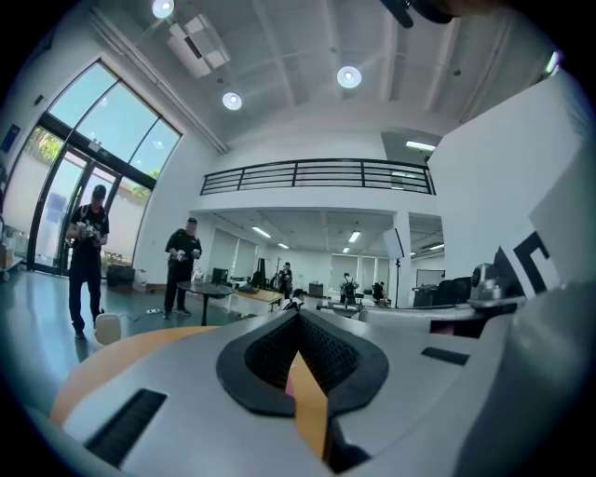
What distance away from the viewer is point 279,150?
2.865 m

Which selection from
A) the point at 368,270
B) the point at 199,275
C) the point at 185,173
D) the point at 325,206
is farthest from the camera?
the point at 368,270

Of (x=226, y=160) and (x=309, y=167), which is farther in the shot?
(x=226, y=160)

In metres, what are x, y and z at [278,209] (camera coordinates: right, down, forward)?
(-0.325, -0.559, 2.400)

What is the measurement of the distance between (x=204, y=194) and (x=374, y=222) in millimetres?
4087

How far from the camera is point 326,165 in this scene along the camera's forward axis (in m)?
2.453

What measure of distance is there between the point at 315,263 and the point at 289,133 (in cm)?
444.7

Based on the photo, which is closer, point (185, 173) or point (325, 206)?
point (325, 206)

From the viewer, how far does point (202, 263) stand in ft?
10.969

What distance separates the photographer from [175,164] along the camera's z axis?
7.733 ft

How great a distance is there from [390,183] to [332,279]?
13.280 feet

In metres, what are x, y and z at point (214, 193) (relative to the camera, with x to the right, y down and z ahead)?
(-1.899, -1.100, 2.865)

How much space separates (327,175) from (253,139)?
2.314 metres

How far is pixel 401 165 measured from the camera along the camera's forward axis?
2079 mm

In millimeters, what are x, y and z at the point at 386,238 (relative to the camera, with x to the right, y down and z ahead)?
(1048, -26, 1491)

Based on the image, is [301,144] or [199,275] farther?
[301,144]

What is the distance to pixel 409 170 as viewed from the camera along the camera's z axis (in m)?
2.041

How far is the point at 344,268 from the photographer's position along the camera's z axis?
521.4cm

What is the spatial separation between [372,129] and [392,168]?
3.720 feet

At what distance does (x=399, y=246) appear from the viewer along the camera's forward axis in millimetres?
1306

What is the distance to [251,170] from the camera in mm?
2861

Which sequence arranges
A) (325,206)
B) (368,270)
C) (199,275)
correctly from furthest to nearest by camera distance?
1. (368,270)
2. (325,206)
3. (199,275)

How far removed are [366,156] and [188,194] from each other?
404.9 centimetres
